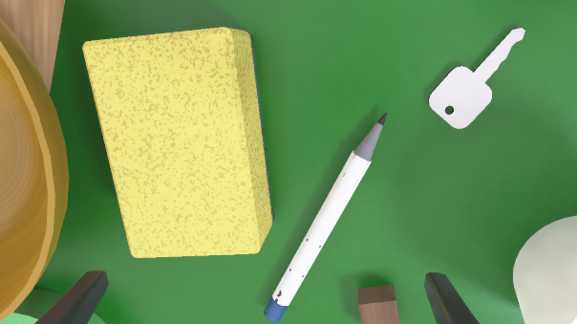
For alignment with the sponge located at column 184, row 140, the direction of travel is left.
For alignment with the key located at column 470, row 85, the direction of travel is right.
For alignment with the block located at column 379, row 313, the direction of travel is right.
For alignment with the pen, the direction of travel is right.
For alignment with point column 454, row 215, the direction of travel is right.
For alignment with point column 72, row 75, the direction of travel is left.
